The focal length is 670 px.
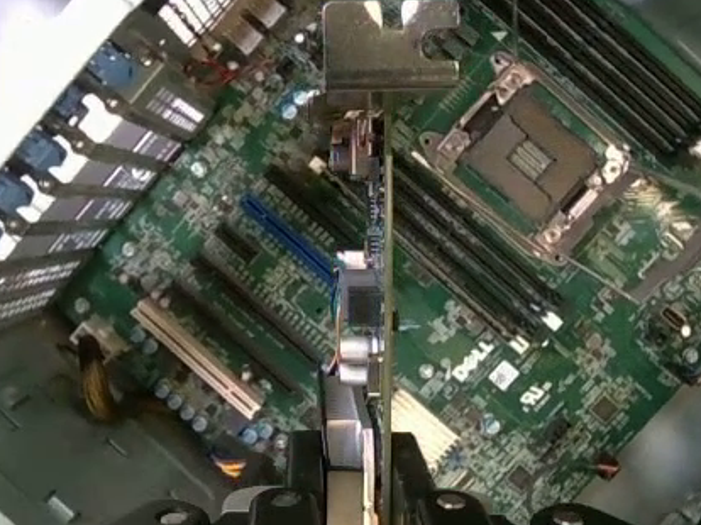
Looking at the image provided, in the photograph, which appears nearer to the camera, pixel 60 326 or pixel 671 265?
pixel 671 265

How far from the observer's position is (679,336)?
0.361m

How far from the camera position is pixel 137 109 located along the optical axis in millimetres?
254

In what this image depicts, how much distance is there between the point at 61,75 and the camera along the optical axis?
20.3 centimetres

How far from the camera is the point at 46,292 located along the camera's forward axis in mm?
334

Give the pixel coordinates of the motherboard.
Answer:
(557,327)

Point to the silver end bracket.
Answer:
(388, 43)

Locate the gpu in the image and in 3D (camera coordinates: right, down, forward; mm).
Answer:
[358, 327], at (1, 14, 146)

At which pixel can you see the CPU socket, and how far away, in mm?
(544, 163), 357 mm

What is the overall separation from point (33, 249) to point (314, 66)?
171 millimetres

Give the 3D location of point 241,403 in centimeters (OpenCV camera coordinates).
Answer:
(-5.8, 7.5, 35.1)

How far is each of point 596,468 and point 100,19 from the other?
0.315m

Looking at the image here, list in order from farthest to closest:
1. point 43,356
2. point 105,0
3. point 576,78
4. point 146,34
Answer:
point 576,78 → point 43,356 → point 146,34 → point 105,0

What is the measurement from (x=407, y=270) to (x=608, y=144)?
123mm

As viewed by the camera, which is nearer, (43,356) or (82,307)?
(43,356)

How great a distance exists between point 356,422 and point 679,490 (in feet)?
1.043

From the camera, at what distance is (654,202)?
14.14 inches

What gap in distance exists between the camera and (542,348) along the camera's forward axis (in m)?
0.364

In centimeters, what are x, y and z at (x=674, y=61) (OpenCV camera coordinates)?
(16.8, -10.4, 35.5)

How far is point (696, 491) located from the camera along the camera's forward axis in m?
0.385

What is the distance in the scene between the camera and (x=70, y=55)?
0.665ft
